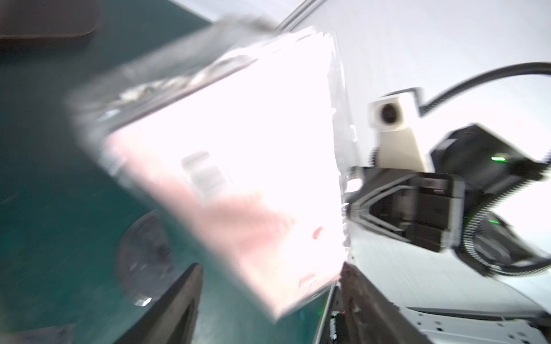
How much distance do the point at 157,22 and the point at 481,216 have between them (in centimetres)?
49.9

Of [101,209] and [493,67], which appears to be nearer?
[101,209]

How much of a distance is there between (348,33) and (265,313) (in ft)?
2.195

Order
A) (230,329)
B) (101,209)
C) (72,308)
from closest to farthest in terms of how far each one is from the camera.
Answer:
(72,308) → (101,209) → (230,329)

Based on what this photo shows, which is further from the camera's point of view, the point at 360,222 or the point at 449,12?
the point at 449,12

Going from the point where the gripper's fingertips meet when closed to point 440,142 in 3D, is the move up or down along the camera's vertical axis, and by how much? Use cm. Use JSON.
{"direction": "up", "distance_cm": 7.2}

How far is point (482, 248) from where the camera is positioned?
0.168 metres

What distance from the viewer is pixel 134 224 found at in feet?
0.705

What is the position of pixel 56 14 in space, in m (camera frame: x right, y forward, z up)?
(-0.231, 0.204, 0.152)

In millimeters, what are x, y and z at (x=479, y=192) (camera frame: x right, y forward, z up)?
(177, 165, -20)

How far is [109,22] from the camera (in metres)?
0.267

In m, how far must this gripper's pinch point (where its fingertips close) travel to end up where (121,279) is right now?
0.187

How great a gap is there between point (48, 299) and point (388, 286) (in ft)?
2.661

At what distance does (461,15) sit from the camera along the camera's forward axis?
43.2cm

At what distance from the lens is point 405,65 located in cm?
50.1

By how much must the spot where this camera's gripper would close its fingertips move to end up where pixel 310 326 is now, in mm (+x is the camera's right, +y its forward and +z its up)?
(77, 306, -260)

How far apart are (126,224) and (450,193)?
12.17 inches

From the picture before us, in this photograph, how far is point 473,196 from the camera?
6.55 inches

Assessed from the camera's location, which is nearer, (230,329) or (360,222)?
(360,222)

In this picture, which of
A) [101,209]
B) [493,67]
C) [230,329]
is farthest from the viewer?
[493,67]

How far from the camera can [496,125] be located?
0.433m

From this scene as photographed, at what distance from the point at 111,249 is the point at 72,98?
0.158 meters

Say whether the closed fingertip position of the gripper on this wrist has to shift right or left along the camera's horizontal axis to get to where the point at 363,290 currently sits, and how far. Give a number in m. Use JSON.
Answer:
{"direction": "right", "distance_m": 0.036}

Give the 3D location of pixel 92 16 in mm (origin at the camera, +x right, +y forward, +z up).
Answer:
(-218, 232, 170)

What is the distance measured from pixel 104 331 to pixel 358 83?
67.5 centimetres

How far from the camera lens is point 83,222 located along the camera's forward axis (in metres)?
0.184

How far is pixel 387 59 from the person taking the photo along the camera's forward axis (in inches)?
20.38
